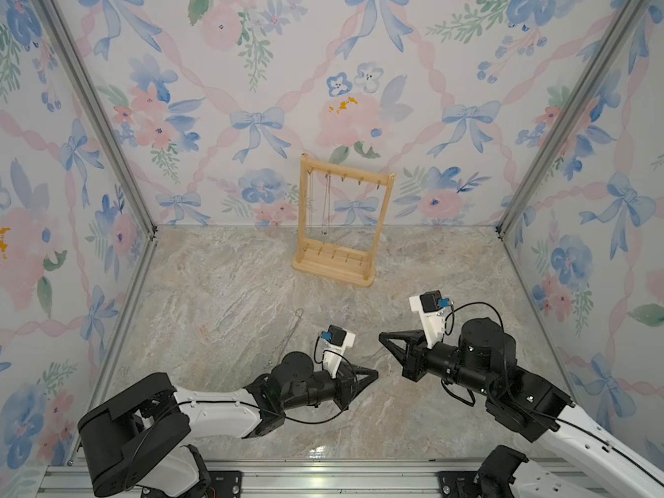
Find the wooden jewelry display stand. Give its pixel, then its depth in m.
(320, 259), 1.107 m
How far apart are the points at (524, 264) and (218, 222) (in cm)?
101.4
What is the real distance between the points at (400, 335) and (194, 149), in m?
0.766
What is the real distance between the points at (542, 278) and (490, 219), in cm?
27.0
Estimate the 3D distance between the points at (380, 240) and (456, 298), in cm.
29.7
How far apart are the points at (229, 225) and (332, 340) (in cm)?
68.1
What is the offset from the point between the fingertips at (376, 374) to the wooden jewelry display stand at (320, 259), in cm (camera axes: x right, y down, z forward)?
-10.0, -23.9, 35.4
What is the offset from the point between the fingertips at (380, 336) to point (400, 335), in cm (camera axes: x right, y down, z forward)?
2.7, -1.1, -4.4
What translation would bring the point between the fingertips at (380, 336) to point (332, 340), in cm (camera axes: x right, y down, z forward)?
-9.3, 0.6, -0.7
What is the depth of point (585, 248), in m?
0.912
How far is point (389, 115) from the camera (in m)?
0.963
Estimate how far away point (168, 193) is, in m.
1.168
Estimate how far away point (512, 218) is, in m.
1.203
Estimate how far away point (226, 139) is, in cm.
102.1
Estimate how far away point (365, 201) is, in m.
1.183
